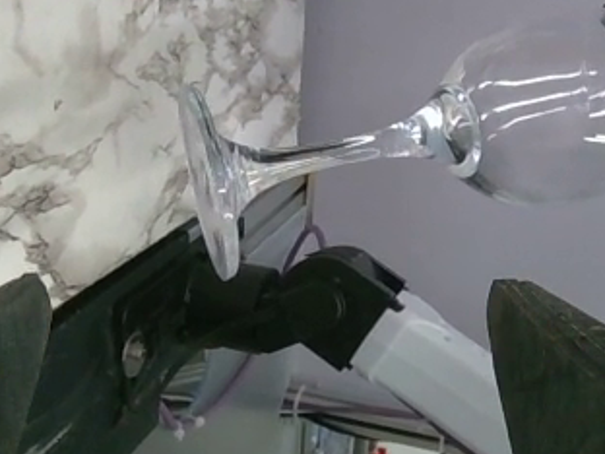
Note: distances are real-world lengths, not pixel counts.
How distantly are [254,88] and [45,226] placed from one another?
0.299 metres

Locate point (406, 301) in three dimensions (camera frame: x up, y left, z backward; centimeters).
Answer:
(-4.9, -6.9, -50.9)

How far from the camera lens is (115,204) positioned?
445 mm

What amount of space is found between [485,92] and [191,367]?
37.7cm

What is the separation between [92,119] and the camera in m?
0.407

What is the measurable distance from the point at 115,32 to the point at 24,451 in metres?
0.228

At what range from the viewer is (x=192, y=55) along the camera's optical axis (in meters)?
0.512

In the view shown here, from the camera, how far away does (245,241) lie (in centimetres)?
68.0

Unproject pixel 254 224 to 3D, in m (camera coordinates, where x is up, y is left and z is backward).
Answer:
(0.003, 0.043, -0.697)

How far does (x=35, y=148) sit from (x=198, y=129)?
0.461 feet

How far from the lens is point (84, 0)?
14.98 inches

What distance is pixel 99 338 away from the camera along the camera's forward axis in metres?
0.451

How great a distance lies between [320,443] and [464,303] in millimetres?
345

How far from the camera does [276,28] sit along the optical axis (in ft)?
2.187

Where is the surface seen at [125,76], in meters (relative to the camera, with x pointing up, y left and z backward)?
(0.086, 0.101, -0.431)

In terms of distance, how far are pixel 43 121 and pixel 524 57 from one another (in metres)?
0.224

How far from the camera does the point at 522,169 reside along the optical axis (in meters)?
0.285

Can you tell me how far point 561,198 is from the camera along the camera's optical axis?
29.4 cm

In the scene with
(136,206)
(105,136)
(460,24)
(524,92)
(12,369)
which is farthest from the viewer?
(460,24)

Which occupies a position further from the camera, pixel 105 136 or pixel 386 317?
pixel 386 317

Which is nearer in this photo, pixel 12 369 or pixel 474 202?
pixel 12 369

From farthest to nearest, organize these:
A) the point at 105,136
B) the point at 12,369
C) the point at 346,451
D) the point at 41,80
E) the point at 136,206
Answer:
the point at 346,451 > the point at 136,206 > the point at 105,136 > the point at 41,80 > the point at 12,369

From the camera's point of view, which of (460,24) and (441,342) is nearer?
(441,342)
